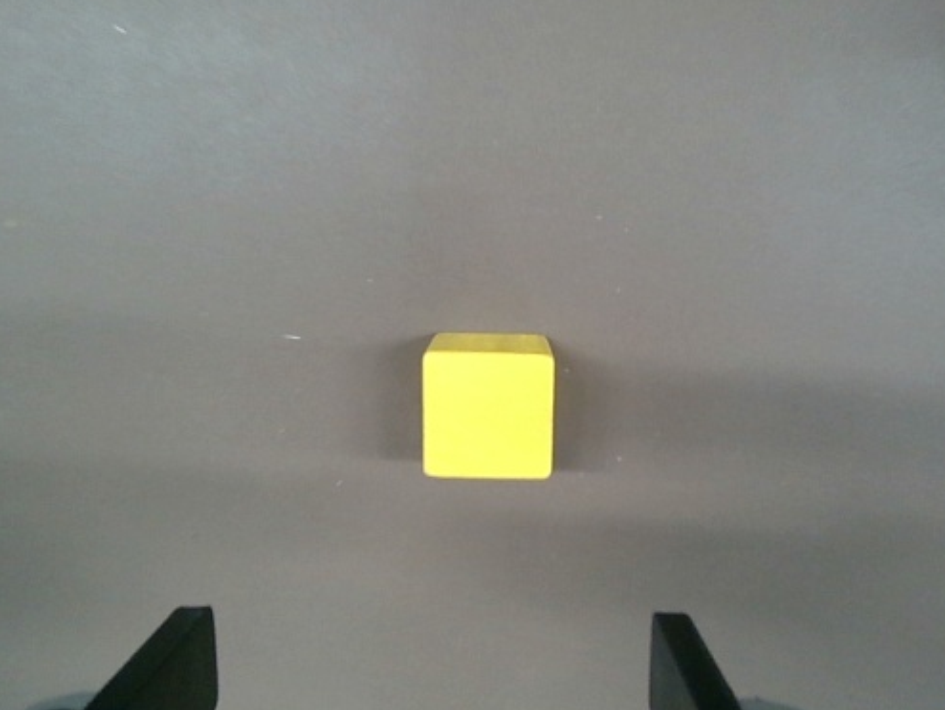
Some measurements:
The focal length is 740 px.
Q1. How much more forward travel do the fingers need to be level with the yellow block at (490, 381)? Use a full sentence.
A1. Measured along the approach axis, the fingertips are short of the yellow block at (490, 381) by 121 millimetres.

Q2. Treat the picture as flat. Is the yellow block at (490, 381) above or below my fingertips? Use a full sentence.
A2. The yellow block at (490, 381) appears above the fingertips in the picture.

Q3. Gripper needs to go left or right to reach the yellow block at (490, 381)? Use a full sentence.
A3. To grasp the yellow block at (490, 381), the jaws have to slide right.

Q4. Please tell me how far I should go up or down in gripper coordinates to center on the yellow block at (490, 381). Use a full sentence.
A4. The TCP, moving up or down in the end effector's frame to center on the yellow block at (490, 381), needs to go 38 millimetres up.

